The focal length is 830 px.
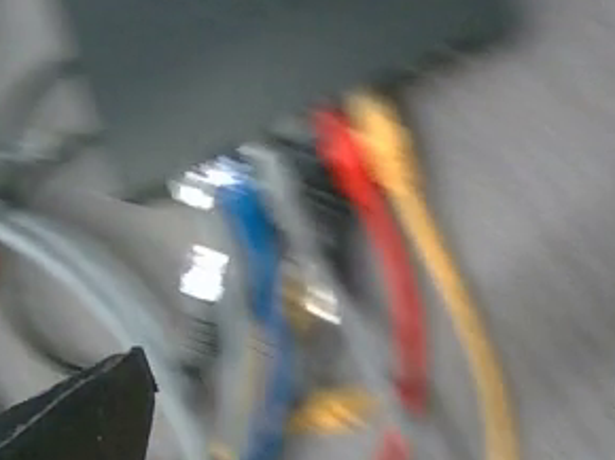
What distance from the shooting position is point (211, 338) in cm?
33.0

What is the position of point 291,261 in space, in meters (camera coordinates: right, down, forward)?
(-0.005, 0.012, 0.313)

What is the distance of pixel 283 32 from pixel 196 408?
0.479ft

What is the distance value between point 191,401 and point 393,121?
0.133m

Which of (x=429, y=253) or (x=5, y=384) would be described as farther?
(x=5, y=384)

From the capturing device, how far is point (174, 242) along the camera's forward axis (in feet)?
1.126

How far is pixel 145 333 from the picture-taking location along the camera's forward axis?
33.4cm

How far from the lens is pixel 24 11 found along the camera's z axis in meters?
0.375

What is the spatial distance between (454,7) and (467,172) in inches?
2.37

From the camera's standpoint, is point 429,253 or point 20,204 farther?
point 20,204

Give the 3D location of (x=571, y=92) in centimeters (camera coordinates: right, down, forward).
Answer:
(9.7, -5.0, 29.8)

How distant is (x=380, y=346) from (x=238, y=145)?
9.2cm

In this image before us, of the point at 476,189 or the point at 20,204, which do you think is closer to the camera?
the point at 476,189

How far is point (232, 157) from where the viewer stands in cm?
31.5

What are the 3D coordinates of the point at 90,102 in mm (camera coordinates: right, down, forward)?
(-80, -47, 326)

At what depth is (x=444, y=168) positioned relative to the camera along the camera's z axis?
1.024 ft

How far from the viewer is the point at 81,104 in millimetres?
353

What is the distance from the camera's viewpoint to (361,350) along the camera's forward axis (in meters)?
0.315

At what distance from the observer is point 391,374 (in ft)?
1.030

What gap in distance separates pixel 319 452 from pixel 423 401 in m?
0.046

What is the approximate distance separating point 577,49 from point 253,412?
18.2 centimetres
